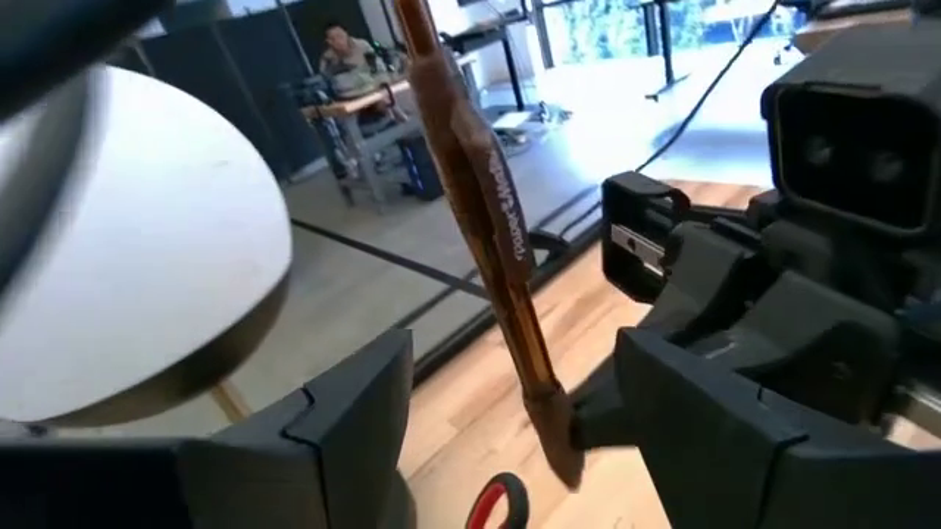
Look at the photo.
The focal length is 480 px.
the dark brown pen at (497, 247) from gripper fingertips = 1 inch
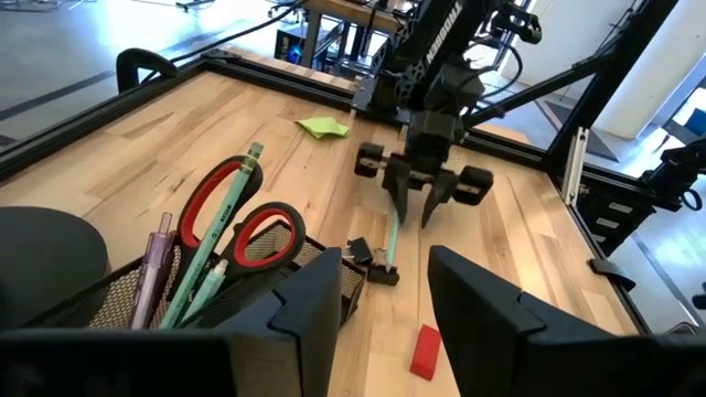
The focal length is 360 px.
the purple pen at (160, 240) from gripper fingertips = 6 inches
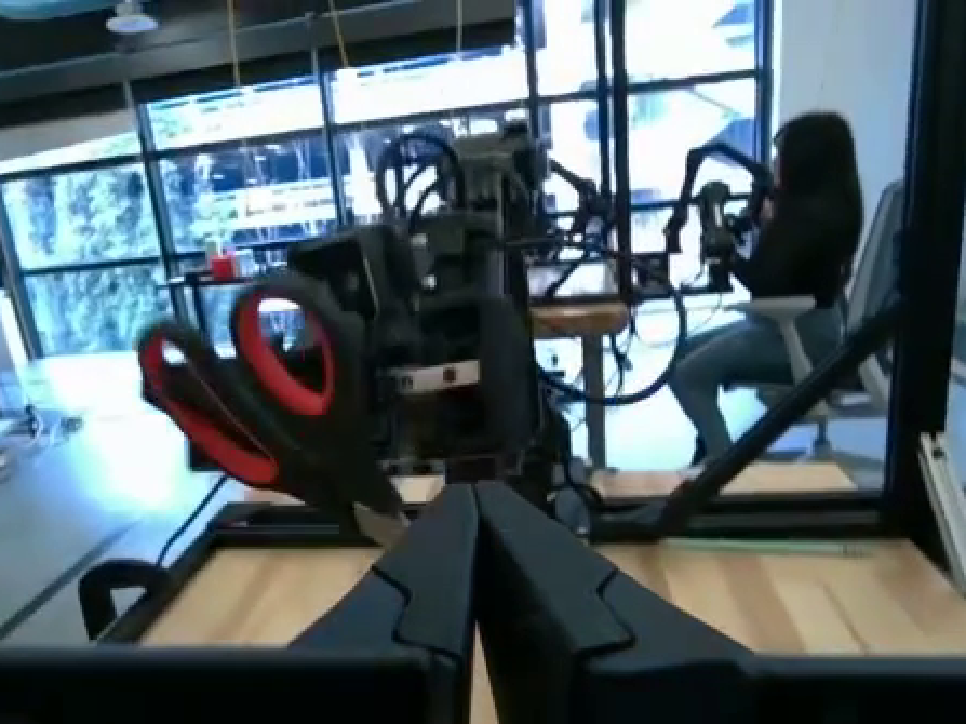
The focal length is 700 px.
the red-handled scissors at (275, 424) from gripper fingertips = 6 inches
